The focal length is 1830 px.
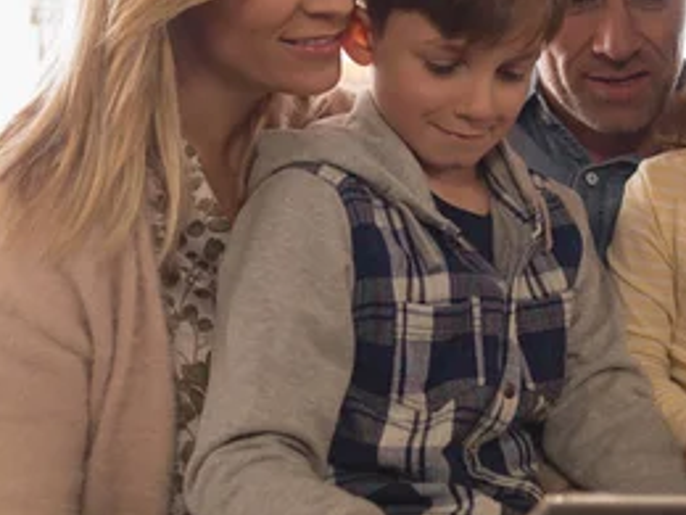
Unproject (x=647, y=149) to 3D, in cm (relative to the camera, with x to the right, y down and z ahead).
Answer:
(34, -12, 203)

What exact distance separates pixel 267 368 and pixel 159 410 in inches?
6.2

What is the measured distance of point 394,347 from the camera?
4.59 ft

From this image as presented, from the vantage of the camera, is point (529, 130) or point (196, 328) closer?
point (196, 328)

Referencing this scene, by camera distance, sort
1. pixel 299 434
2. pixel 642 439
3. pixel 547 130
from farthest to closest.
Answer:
pixel 547 130 → pixel 642 439 → pixel 299 434

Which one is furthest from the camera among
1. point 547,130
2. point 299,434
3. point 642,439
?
point 547,130

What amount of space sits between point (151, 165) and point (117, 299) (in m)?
0.12

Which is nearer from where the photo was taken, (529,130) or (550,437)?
(550,437)

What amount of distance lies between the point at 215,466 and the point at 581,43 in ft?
2.85

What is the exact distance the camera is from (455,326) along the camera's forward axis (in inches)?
56.0

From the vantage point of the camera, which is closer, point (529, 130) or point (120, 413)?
point (120, 413)

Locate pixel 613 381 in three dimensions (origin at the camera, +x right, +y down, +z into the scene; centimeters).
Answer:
(23, 11, 157)

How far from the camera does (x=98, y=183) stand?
54.6 inches

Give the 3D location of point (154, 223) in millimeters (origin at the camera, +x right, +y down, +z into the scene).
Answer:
(-149, -27, 1458)

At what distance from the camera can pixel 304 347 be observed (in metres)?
1.33

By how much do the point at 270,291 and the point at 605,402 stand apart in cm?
37

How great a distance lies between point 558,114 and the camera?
211 centimetres

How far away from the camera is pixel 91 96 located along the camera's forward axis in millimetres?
1429

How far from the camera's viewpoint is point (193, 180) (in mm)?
1509

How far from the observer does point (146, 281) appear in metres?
1.43

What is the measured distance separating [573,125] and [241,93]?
0.63 m

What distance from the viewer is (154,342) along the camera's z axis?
4.69 feet

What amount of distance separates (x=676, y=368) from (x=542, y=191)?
238 millimetres
